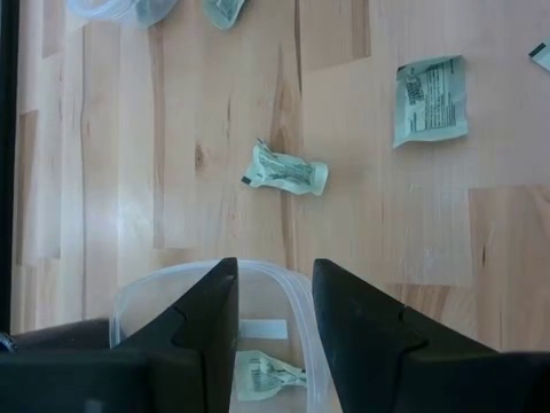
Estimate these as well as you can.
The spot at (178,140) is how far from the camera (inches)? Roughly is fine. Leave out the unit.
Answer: 11
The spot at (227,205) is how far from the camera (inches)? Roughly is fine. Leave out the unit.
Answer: 10
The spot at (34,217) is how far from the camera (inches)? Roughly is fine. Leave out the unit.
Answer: 15
